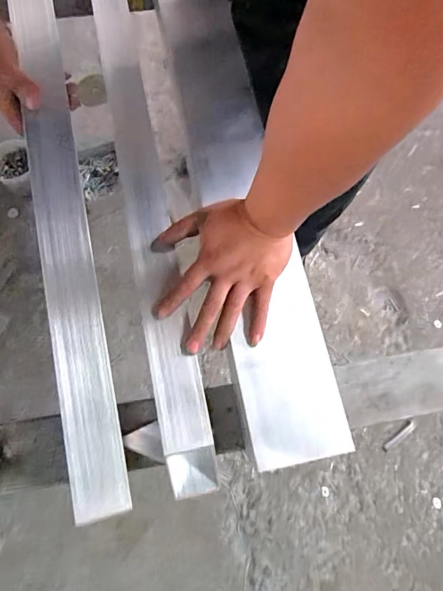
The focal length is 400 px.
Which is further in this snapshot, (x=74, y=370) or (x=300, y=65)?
(x=74, y=370)

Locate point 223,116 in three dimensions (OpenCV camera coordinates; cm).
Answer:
(0.2, -24.0, 50.9)

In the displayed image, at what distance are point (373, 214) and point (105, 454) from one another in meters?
0.96

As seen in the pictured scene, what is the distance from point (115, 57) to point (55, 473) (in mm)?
540

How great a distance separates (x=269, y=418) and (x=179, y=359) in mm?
111

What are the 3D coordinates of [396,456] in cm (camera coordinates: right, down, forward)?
(39.6, 36.1, 95.0)

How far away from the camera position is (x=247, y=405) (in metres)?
0.42

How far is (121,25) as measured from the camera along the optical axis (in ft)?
1.73

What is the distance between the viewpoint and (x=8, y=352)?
2.996ft

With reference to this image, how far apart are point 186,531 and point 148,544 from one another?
0.08 meters

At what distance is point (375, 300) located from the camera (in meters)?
1.04

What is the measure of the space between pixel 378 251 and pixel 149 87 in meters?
0.78

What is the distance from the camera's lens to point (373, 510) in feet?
2.98

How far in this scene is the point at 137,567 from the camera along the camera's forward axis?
2.861 ft

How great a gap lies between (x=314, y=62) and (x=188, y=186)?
0.26 m

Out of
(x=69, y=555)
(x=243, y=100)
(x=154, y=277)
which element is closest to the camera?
(x=154, y=277)

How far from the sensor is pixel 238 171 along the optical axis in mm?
485

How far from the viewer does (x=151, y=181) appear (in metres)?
0.47

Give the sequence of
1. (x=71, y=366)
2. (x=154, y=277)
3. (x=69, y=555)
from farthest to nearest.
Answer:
(x=69, y=555), (x=154, y=277), (x=71, y=366)

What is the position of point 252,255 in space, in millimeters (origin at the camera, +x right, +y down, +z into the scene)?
(32, -44, 419)

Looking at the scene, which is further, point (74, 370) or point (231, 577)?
point (231, 577)

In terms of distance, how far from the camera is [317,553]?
888 mm
